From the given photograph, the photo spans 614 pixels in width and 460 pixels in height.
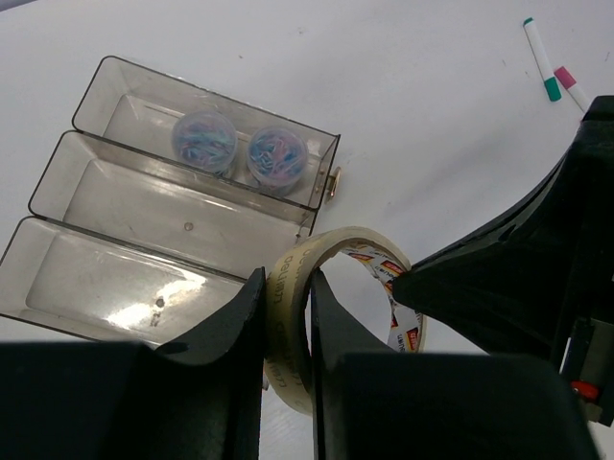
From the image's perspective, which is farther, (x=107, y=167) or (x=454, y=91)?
(x=454, y=91)

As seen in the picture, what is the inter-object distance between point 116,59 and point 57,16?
0.415ft

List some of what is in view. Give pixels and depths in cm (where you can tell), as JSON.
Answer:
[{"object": "clear three-bin containers", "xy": [58, 192]}, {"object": "tan tape roll", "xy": [331, 241], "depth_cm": 14.8}]

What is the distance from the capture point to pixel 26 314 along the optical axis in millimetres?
331

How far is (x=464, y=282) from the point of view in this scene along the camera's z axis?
15.8cm

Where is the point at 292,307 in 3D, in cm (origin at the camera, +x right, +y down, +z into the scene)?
(-0.4, 2.4, 12.1)

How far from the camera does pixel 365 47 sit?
45.9 cm

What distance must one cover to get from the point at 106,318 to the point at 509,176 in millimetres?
479

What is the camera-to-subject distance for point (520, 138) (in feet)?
1.579

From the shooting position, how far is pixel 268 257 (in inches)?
15.18

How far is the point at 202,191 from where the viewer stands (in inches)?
14.78

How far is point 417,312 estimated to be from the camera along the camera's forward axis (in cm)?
19.8

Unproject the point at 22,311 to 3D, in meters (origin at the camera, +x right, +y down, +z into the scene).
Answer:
(-0.253, 0.071, 0.331)

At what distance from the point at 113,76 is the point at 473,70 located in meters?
0.428

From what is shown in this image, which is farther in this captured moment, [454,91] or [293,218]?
[454,91]

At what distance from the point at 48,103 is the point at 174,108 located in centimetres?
12.0

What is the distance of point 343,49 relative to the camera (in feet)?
1.484

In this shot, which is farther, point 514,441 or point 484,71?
point 484,71
